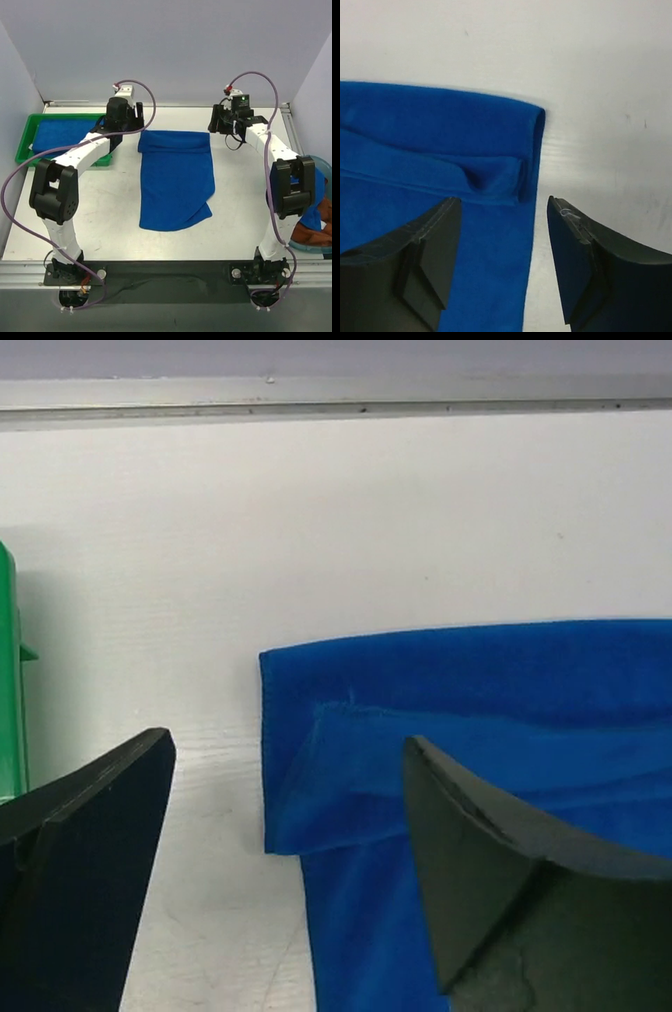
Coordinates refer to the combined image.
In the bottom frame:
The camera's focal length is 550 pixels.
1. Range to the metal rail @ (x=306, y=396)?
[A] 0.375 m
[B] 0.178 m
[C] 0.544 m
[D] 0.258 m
A
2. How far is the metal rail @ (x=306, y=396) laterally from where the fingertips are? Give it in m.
Right: 0.003 m
